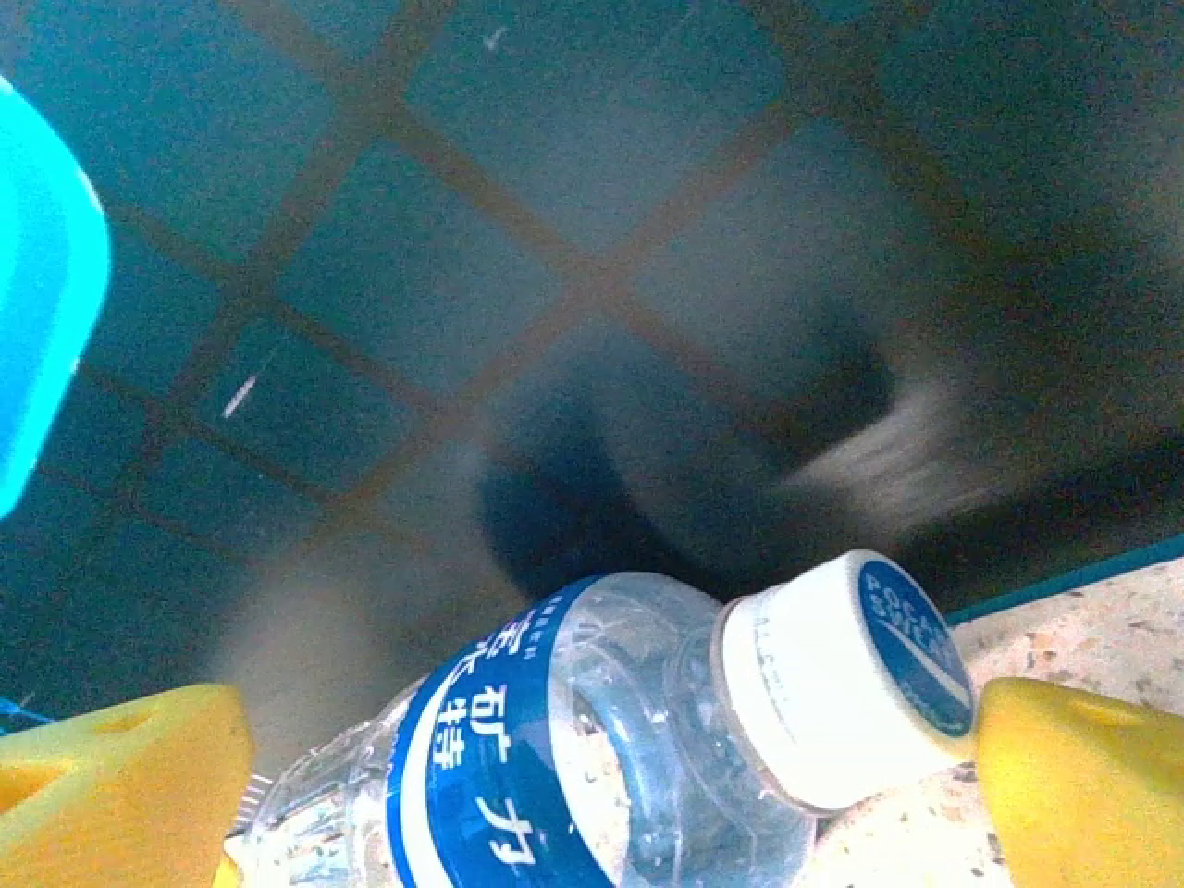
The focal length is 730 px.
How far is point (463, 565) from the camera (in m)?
0.153
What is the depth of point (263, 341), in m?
0.112
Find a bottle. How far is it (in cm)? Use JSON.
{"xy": [642, 731], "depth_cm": 9.1}
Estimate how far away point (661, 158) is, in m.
0.083
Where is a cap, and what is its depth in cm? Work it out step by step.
Position in the image: (840, 674)
Opposite edges: (798, 578), (888, 787)
Size in the image = √((888 − 798)² + (787 − 578)²) = 228 px
Physical size ≈ 2.6 cm
Distance from the camera = focal length × physical size ÷ size in the image = 730 × 2.6 ÷ 228 = 8.3 cm
